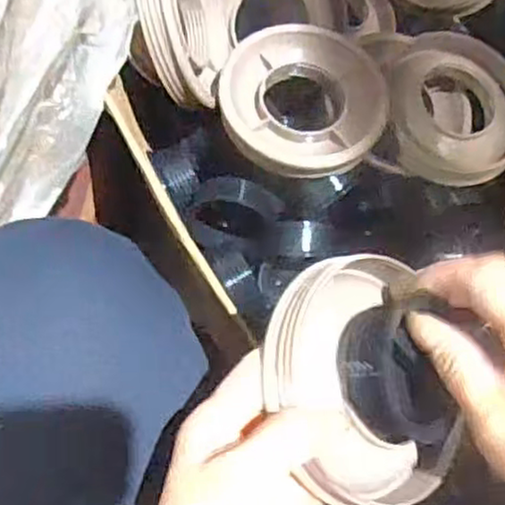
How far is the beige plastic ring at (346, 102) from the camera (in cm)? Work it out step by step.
Endpoints: (217, 98), (389, 98)
Real span ~ 13.1 cm
Span in the image = 389 - 217 = 172 px
Focal length ~ 710 px
Distance = focal length * real span / span in the image = 710 * 13.1 / 172 = 54.1 cm
